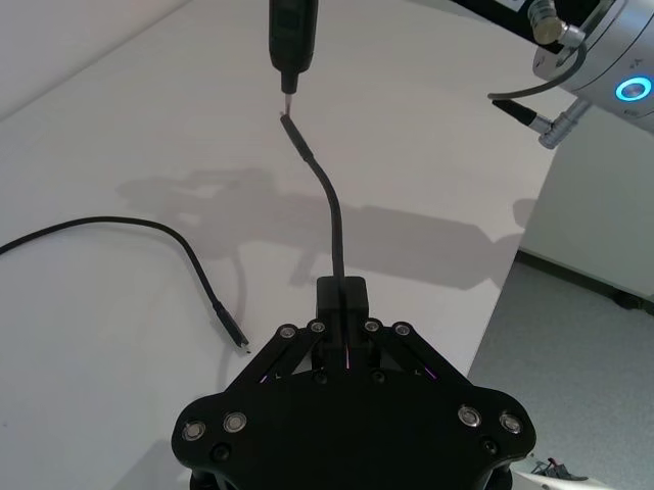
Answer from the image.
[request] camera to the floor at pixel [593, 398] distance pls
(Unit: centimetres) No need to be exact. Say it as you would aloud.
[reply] ninety-seven centimetres
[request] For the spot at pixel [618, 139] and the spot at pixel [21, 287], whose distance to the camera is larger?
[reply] the spot at pixel [618, 139]
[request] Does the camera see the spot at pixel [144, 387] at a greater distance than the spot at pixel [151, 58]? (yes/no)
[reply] no
